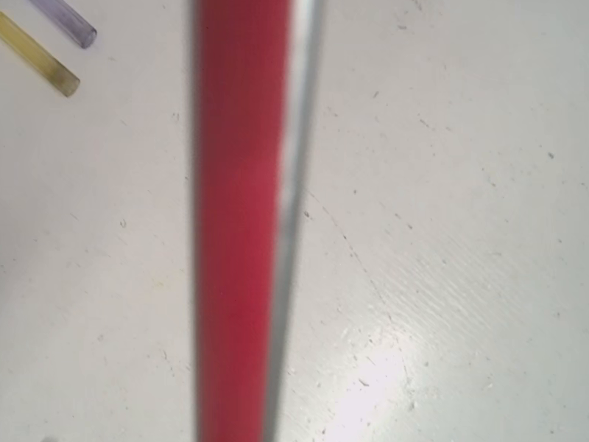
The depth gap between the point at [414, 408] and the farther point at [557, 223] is 5.0 centimetres.
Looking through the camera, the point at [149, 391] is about 21.1 centimetres away.
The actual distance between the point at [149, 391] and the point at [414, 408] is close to 12.9 centimetres.
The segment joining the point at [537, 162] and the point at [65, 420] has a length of 27.9 centimetres.
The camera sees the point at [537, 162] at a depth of 31.1 centimetres.
